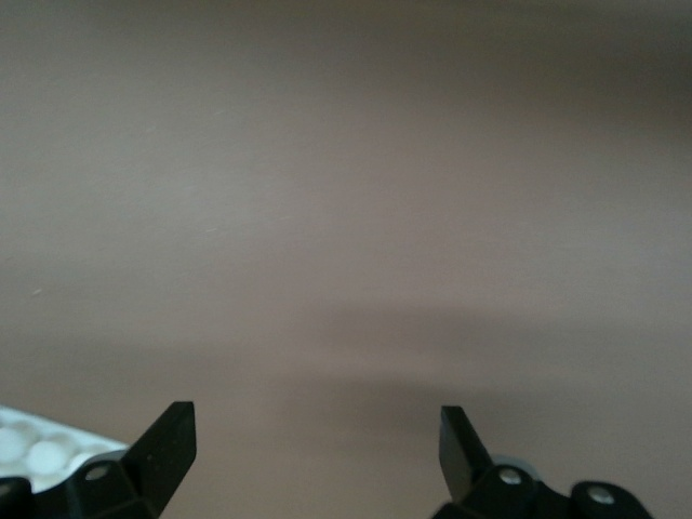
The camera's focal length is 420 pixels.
Question: I need the actual distance from pixel (57, 24) to pixel (563, 184), not the on-screen one.
Answer: Approx. 17.0 in.

Question: I need the actual distance from pixel (595, 443) to pixel (528, 395), not the on-screen one.
Answer: Approx. 2.6 in.

Question: I need the actual distance from pixel (448, 209) to pixel (262, 142), not the on-screen one.
Answer: Approx. 6.3 in.

Question: Let me know the depth of pixel (144, 248).
Answer: Approx. 13.2 in.

